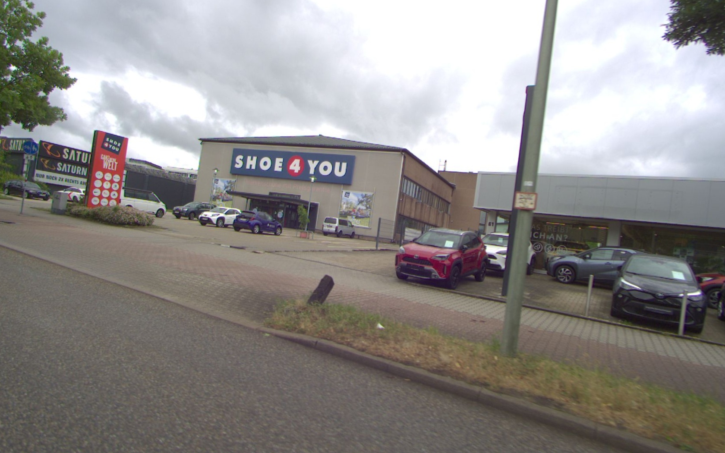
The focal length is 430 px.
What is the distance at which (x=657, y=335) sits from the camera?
875 centimetres

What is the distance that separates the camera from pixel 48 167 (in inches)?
1971

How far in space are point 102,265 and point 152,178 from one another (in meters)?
61.0

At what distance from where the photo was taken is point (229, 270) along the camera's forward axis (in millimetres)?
10243

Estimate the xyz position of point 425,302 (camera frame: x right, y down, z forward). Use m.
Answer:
(1.38, 1.61, 9.40)

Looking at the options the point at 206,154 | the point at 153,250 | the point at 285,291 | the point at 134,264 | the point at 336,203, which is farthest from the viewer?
the point at 206,154

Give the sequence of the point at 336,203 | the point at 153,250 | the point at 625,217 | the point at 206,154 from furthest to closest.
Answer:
the point at 206,154, the point at 336,203, the point at 625,217, the point at 153,250

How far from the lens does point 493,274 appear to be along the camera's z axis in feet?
53.9

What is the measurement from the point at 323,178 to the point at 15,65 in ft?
117

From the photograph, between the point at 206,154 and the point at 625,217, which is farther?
the point at 206,154

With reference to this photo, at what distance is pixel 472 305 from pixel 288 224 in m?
42.2

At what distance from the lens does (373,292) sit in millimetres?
9815

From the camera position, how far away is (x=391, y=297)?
9460mm

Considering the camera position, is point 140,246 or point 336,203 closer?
point 140,246

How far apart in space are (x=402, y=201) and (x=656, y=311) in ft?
129

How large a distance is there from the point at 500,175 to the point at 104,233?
52.2ft

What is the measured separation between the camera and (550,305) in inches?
438

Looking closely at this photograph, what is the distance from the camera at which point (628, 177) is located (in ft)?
51.1

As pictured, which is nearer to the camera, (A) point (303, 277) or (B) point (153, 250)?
(A) point (303, 277)

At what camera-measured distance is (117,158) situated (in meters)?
22.6

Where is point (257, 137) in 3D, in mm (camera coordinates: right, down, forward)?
(-14665, -11933, 59271)

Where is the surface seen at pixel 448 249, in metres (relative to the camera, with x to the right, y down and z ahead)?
(2.41, 0.62, 11.98)

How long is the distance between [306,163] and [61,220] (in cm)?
3472
